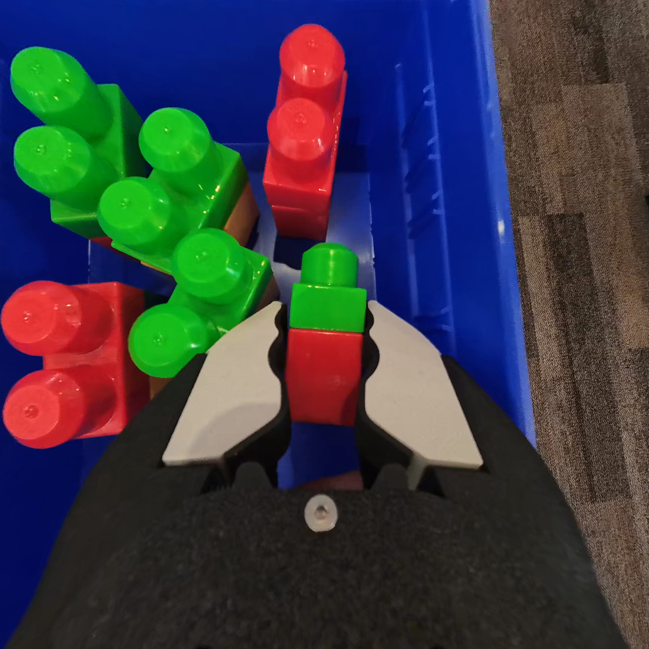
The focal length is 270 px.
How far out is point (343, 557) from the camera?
0.044m

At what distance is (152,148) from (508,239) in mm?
128

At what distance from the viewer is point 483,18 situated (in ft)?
0.287

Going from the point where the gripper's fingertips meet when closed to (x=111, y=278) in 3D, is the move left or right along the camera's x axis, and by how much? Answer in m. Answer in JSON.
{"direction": "left", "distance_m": 0.133}

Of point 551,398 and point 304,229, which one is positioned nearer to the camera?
point 304,229

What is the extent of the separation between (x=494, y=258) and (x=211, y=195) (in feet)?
0.375

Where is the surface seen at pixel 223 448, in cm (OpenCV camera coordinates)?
(-2.3, 2.9, 6.3)

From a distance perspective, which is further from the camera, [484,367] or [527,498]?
[484,367]

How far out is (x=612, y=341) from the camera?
0.960 meters

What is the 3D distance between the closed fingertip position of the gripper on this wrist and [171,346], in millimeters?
74

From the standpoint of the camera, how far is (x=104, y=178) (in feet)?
0.366

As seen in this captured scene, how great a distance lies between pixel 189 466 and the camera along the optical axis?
60 millimetres

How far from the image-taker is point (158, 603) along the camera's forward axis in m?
0.039

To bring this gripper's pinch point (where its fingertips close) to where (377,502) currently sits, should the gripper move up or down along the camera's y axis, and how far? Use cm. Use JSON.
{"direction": "down", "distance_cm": 4.2}

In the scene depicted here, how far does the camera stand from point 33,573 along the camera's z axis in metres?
0.131

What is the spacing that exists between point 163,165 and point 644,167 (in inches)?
64.87

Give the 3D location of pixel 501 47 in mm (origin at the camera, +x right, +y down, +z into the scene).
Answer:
(672, -1050, 1034)

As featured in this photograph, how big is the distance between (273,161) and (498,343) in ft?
0.377

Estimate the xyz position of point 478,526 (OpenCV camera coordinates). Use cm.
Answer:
(2.7, 3.5, 4.8)

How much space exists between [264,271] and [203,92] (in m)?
0.115

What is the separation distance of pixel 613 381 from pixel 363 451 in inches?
52.54

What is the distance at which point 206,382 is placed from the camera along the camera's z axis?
0.081m

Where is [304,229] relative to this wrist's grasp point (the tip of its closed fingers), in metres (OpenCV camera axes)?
(-0.012, -0.047, 0.019)

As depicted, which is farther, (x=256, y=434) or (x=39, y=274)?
(x=39, y=274)

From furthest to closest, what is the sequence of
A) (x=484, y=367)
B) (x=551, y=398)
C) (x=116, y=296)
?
(x=551, y=398) → (x=116, y=296) → (x=484, y=367)

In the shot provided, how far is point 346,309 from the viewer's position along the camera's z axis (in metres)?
0.113

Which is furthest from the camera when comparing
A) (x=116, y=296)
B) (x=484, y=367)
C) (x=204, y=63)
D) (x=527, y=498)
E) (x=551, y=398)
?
(x=551, y=398)
